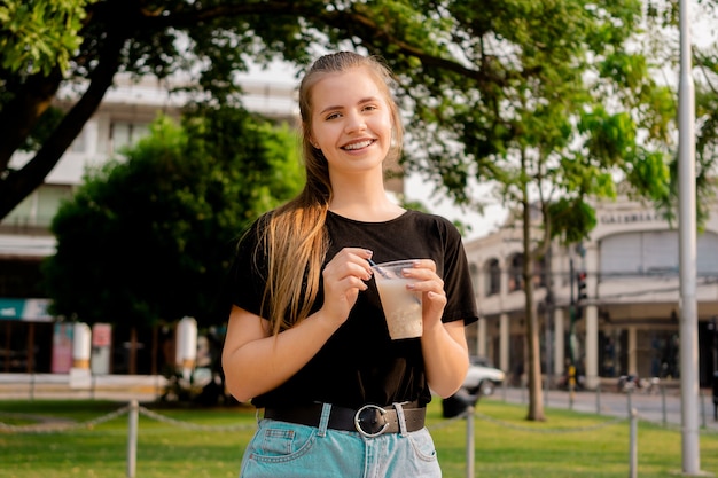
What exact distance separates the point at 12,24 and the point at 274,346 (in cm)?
740

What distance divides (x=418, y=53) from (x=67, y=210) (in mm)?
15804

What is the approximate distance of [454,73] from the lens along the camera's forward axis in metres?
14.0

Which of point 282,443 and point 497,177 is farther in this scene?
point 497,177

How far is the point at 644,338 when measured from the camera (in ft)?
154

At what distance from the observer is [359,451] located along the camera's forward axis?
2311mm

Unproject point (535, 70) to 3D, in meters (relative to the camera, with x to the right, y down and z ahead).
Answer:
(2.36, -2.26, 12.95)

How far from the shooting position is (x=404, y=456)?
2355 mm

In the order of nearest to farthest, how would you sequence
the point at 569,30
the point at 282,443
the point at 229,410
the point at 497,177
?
1. the point at 282,443
2. the point at 569,30
3. the point at 497,177
4. the point at 229,410

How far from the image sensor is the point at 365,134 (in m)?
2.51

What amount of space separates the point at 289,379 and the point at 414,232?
20.0 inches

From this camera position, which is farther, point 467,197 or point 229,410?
point 229,410

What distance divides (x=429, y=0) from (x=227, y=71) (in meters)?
5.41

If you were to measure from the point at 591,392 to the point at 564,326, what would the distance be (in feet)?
22.3

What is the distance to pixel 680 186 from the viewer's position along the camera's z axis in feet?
41.5

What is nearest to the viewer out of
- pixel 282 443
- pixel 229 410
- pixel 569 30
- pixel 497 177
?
pixel 282 443

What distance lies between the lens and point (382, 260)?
2443 mm

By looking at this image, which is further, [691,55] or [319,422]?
[691,55]

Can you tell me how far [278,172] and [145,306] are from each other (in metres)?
5.08

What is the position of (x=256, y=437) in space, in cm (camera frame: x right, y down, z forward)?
(-25, 49, 239)

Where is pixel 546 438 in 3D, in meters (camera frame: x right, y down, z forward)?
(3.48, 3.70, 17.97)

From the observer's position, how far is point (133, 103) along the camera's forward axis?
43.1 m

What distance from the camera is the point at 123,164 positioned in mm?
26859
